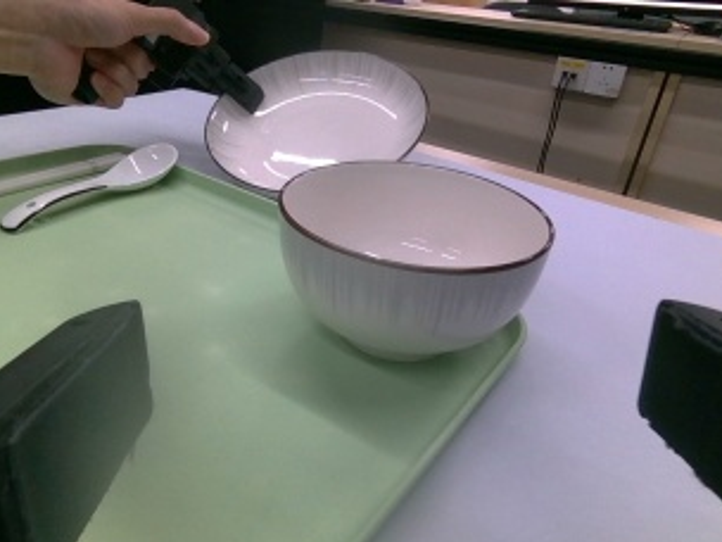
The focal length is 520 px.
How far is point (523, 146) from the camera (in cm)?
153.7
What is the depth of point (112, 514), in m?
0.163
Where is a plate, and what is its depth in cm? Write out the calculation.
Location: (321, 112)
Opposite edges: (208, 143), (419, 87)
Size in pixels = √((419 - 208)² + (143 - 87)²) = 218 px
True size ≈ 18.5 cm
Distance = focal length × true size / size in pixels = 520 × 18.5 / 218 = 44.1 cm
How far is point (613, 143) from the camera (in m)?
1.401
